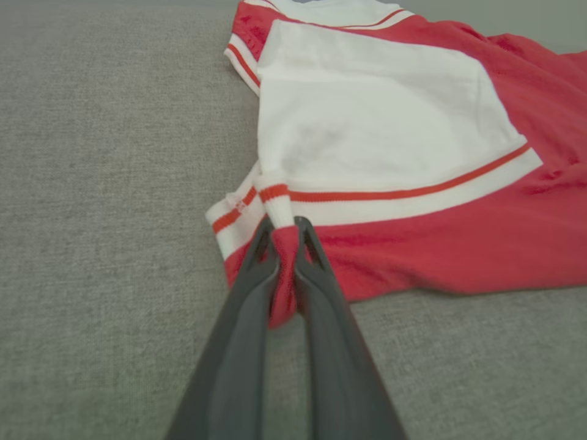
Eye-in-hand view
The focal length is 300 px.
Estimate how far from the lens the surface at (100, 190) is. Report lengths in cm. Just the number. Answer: 11.3
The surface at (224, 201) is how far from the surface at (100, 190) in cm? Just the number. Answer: 5.0
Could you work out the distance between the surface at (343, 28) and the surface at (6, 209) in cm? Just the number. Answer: 25.1
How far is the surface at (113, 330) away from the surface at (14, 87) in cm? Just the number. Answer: 14.5
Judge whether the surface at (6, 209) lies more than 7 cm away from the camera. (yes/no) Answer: yes
